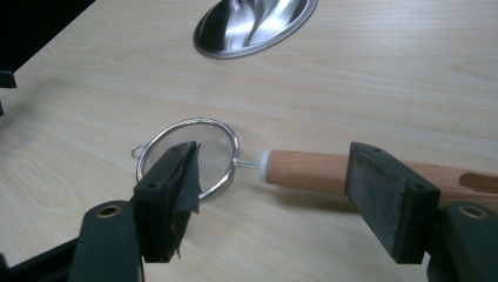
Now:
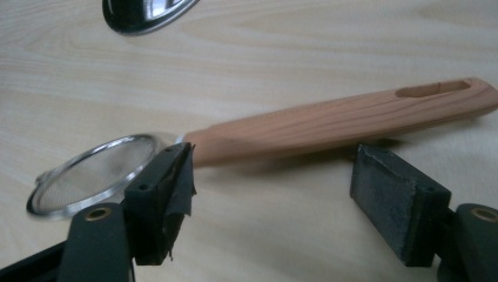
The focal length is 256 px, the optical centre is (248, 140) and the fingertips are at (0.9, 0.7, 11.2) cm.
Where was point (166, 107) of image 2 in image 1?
[243, 109]
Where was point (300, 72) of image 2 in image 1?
[360, 95]
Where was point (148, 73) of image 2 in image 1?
[229, 85]
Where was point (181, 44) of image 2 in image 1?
[261, 68]
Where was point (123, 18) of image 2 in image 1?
[213, 46]
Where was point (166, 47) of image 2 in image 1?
[247, 69]
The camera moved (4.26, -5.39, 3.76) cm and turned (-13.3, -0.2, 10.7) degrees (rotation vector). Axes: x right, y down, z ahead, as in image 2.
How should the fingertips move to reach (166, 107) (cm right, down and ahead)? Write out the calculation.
Same point in image 1: (243, 109)
Lens distortion: small
Corrected for the turn = (243, 109) rotated by (13.3, 0.2, -10.7) degrees = (232, 48)
Shift in x = 232 - 166 = 66 px
Pixels from centre = 232 - 248 = -16 px
Depth = (focal length * move right - pixels from centre * move ahead) / shift = (256 * 4.26 - (-16) * 3.76) / 66 = (1090.56 - (-60.16)) / 66 = 1150.72 / 66 = 17.4 cm
Right of the camera = (x - centre x) * depth / focal length = (166 - 248) * 17.4 / 256 = -5.6 cm
Down from the camera = (y - centre y) * depth / focal length = (107 - 140) * 17.4 / 256 = -2.2 cm
From the fingertips = (right, down, depth) - fingertips = (-5.6, -2.2, 17.4) - (0.9, 0.7, 11.2) = (-6.5, -2.9, 6.2) cm
Is that point where the fingertips would close? no
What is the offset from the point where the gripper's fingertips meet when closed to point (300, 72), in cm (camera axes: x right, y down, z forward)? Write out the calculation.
Same point in image 1: (360, 95)
Lens distortion: small
Corrected for the turn = (360, 95) rotated by (13.3, 0.2, -10.7) degrees = (353, 7)
Shift in y = 7 - 72 = -65 px
Pixels from centre = 7 - 140 = -133 px
Depth = (focal length * move down - pixels from centre * move ahead) / shift = (256 * (-5.39) - (-133) * 3.76) / (-65) = (-1379.84 - (-500.08)) / (-65) = -879.76 / (-65) = 13.5 cm
Right of the camera = (x - centre x) * depth / focal length = (300 - 248) * 13.5 / 256 = 2.7 cm
Down from the camera = (y - centre y) * depth / focal length = (72 - 140) * 13.5 / 256 = -3.6 cm
From the fingertips = (right, down, depth) - fingertips = (2.7, -3.6, 13.5) - (0.9, 0.7, 11.2) = (1.8, -4.3, 2.3) cm
Is that point where the fingertips would close? no
